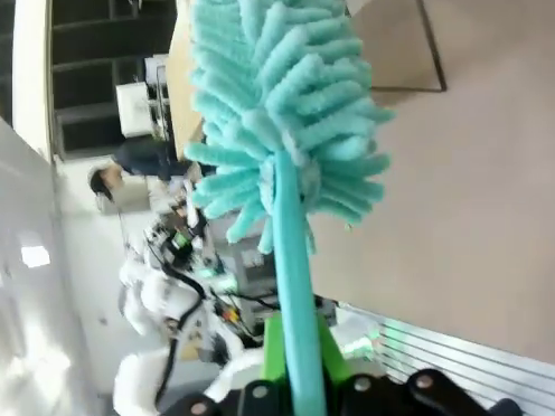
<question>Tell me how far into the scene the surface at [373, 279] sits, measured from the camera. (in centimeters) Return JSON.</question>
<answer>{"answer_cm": 82.0}</answer>
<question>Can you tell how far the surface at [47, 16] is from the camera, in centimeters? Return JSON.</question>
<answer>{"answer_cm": 486.9}</answer>
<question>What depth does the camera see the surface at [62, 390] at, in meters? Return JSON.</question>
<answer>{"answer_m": 3.802}</answer>
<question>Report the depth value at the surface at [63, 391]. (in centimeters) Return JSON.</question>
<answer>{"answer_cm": 379.8}</answer>
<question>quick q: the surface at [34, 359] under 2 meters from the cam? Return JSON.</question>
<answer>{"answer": false}</answer>
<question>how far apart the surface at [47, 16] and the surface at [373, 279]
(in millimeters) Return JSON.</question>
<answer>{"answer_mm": 6162}</answer>
